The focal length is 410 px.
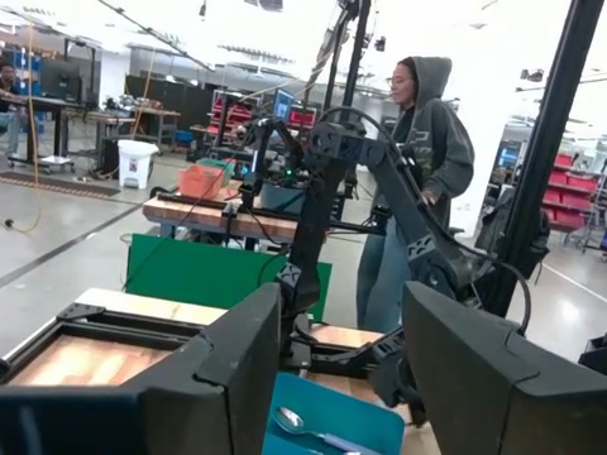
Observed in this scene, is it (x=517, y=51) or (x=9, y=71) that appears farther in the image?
(x=9, y=71)

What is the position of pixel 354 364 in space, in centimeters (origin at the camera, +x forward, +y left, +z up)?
(71.9, -9.0, -24.2)

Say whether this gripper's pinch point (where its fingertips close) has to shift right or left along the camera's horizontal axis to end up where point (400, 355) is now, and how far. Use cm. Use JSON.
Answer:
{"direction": "right", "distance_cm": 12.1}

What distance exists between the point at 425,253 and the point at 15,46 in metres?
6.159

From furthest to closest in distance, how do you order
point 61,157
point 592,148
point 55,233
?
point 61,157, point 592,148, point 55,233

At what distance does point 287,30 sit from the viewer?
4.682 meters

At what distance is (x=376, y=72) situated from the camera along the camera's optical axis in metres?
4.494

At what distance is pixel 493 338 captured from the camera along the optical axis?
0.072m

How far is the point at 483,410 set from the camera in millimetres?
66

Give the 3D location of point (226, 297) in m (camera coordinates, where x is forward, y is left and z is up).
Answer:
(1.724, 0.321, -0.295)

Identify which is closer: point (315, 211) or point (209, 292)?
point (315, 211)

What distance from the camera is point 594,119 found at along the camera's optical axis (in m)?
4.695

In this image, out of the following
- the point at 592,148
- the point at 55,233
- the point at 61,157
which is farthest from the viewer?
the point at 61,157

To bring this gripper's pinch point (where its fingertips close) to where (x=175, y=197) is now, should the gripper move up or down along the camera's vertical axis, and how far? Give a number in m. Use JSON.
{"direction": "up", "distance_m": 0.158}

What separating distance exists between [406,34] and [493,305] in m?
4.360

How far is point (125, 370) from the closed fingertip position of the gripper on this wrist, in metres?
0.635

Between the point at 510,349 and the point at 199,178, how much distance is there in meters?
2.059

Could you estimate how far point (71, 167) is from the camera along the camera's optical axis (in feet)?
18.018

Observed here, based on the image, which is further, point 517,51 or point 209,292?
point 517,51

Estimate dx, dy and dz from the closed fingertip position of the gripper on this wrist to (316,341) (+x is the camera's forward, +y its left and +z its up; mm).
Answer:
(648, -14, -192)

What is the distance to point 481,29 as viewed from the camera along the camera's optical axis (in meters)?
4.075

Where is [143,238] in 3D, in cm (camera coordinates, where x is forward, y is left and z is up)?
(173.0, 67.4, -4.6)

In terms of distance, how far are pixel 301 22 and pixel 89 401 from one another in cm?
516.2

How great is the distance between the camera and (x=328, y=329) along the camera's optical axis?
0.860 m

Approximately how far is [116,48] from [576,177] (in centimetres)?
592.3

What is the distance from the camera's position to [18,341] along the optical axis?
81.47 inches

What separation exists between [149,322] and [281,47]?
459.1cm
